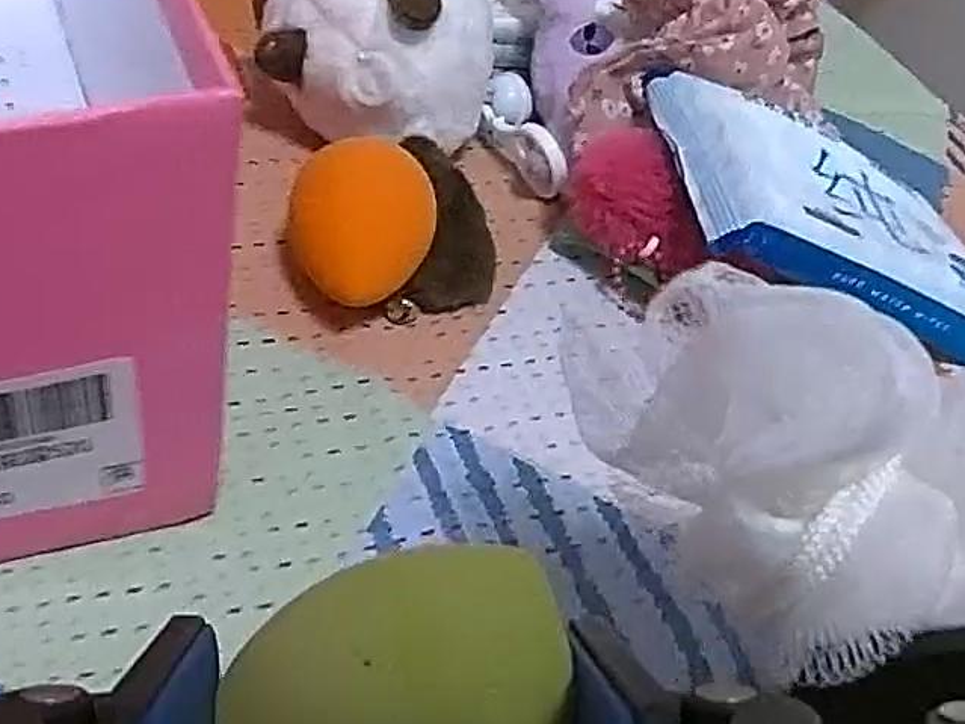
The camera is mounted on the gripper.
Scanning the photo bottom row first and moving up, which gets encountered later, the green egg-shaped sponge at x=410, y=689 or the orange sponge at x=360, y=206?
the orange sponge
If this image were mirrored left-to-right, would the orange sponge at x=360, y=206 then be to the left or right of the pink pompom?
right
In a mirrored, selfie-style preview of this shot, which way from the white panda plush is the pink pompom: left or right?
left
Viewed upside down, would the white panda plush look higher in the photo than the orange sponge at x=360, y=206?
no
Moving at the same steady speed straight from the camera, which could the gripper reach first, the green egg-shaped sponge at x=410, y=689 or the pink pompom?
the green egg-shaped sponge
